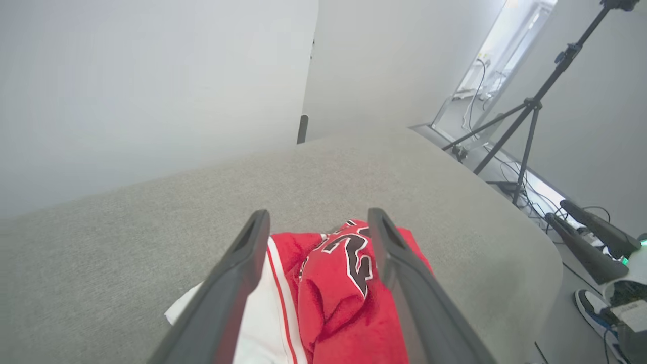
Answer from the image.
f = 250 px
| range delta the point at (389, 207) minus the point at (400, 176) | -0.077 m |
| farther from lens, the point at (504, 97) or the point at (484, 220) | the point at (504, 97) |
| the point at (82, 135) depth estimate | 0.441 m |
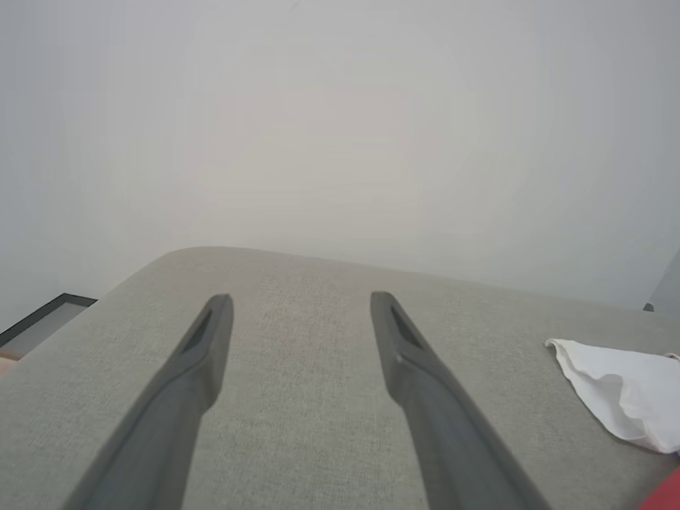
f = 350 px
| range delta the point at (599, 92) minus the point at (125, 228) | -0.167 m |
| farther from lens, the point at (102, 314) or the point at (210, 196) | the point at (210, 196) |
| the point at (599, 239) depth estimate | 0.659 m |
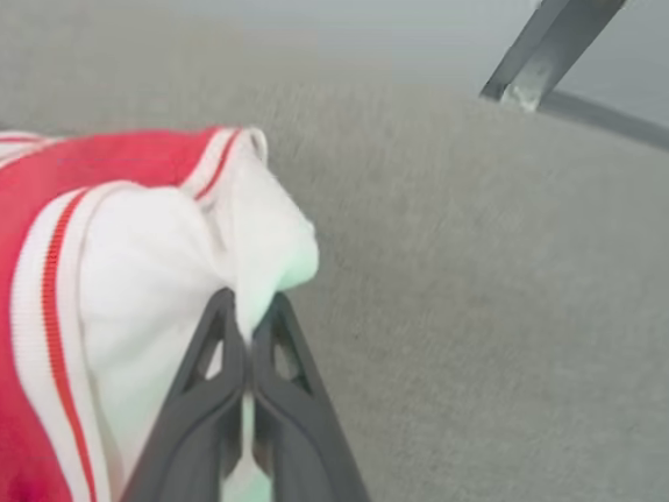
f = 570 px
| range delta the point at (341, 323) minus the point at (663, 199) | -0.062 m |
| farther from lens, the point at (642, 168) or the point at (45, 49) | the point at (642, 168) |
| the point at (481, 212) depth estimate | 0.302 m |
